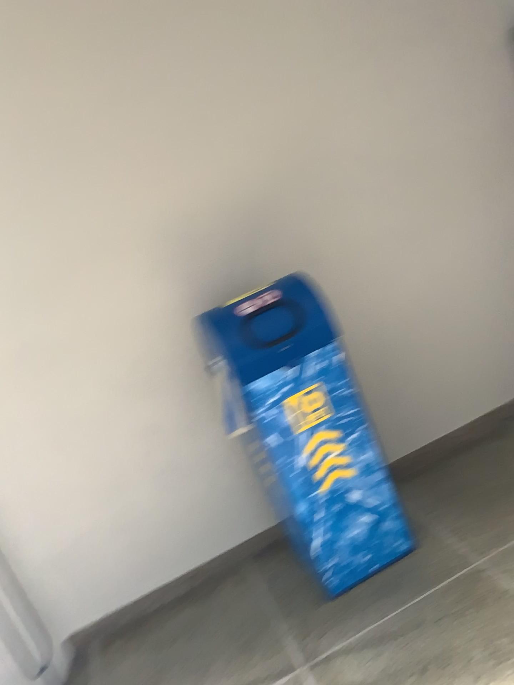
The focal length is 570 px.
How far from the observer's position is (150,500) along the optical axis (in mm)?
2311

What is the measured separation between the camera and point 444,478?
241 centimetres

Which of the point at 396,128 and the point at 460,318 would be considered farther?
the point at 460,318

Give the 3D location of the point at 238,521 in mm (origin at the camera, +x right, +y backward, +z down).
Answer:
(-83, -2430, 769)

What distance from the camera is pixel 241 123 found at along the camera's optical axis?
7.27ft

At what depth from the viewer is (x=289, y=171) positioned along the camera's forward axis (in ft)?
7.54

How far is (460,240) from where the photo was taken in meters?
2.56

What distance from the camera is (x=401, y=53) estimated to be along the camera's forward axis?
2359 millimetres

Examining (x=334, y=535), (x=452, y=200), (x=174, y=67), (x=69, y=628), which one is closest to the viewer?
(x=334, y=535)

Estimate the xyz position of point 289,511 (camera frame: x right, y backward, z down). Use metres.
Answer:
(0.11, -1.95, 0.58)

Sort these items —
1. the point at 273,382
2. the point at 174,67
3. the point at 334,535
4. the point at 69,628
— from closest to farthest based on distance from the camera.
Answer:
the point at 273,382 → the point at 334,535 → the point at 174,67 → the point at 69,628

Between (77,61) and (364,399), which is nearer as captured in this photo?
(77,61)

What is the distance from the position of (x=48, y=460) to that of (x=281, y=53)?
181 centimetres

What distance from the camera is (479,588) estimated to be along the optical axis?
5.90 feet

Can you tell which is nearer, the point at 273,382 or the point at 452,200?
the point at 273,382

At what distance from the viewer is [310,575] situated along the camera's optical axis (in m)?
2.16

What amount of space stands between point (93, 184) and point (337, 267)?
3.35ft

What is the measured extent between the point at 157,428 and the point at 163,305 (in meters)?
0.49

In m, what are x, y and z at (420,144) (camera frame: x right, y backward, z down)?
(0.69, -2.44, -0.83)

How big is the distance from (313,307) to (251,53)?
1052mm

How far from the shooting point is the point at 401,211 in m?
2.45

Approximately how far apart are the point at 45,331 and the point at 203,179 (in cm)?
83

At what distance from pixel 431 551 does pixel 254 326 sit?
1.03m
